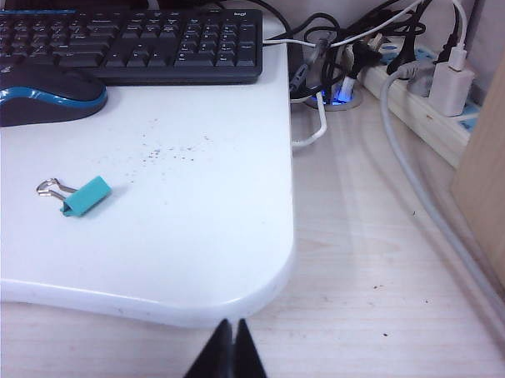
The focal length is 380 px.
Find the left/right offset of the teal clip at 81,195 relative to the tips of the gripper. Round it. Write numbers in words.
Left: ten centimetres
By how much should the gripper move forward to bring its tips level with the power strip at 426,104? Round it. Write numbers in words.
Thirty-one centimetres
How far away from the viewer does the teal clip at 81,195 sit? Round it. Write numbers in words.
Twenty-two centimetres
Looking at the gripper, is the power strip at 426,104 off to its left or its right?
Right
